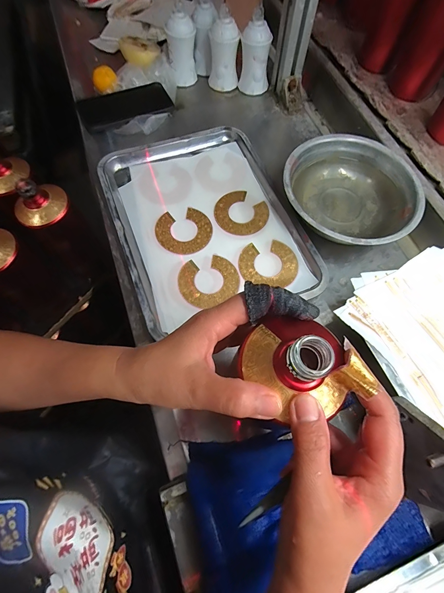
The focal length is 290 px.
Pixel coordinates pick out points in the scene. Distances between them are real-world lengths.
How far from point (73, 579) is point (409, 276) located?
430 millimetres

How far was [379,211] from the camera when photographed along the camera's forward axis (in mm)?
467

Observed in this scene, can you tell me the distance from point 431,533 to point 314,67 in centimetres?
75.0

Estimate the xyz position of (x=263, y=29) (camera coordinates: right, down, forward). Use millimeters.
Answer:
(72, -464, 511)

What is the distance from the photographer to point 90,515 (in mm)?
243

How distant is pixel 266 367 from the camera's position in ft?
0.647

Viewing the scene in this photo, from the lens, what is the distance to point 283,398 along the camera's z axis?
0.190 m

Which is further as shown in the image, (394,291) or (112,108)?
(112,108)

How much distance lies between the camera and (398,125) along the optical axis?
0.525 m

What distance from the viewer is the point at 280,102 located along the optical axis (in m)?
0.575

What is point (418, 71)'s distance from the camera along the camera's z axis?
1.709 feet

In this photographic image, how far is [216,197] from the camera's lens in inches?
18.68

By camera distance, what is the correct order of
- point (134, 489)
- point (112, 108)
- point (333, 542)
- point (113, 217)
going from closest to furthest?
1. point (333, 542)
2. point (134, 489)
3. point (113, 217)
4. point (112, 108)

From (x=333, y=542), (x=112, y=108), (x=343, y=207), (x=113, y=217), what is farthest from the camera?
(x=112, y=108)

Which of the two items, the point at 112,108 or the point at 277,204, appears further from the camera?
the point at 112,108

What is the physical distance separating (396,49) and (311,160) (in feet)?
0.983

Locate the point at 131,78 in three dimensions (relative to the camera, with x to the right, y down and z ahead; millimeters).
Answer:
(-172, -413, 558)

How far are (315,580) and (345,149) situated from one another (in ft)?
1.723

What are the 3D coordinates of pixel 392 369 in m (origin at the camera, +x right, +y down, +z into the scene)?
(0.185, 0.079, 0.320)

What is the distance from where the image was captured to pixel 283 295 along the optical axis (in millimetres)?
213

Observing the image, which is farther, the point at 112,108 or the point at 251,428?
the point at 112,108

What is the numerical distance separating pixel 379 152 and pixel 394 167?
51mm

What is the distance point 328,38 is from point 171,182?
0.489m
